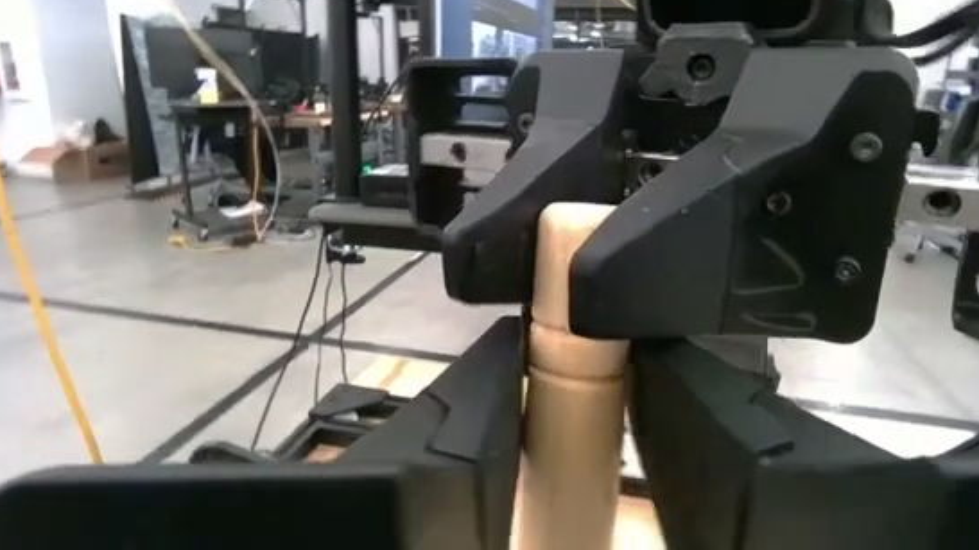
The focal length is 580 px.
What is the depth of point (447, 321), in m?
2.86
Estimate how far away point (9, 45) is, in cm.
509.0
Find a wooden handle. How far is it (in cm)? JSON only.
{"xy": [574, 398], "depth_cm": 8.8}
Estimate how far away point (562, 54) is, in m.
0.14
